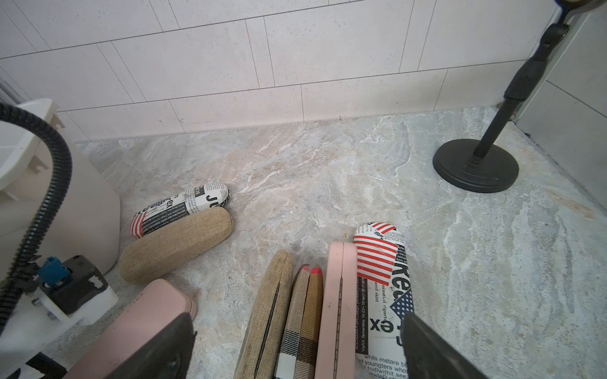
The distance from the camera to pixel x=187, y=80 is 0.51m.
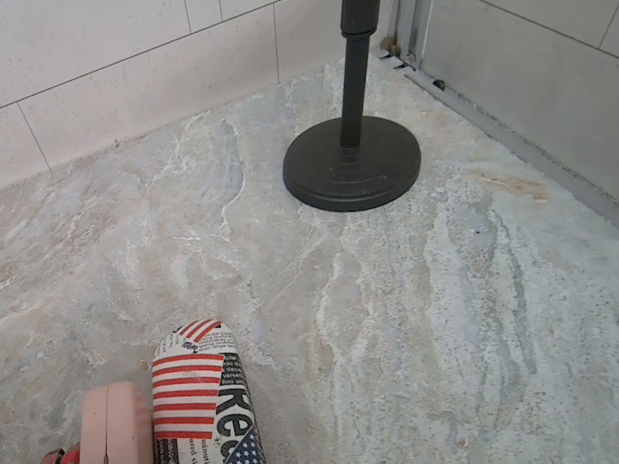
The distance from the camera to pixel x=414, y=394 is 0.28m.
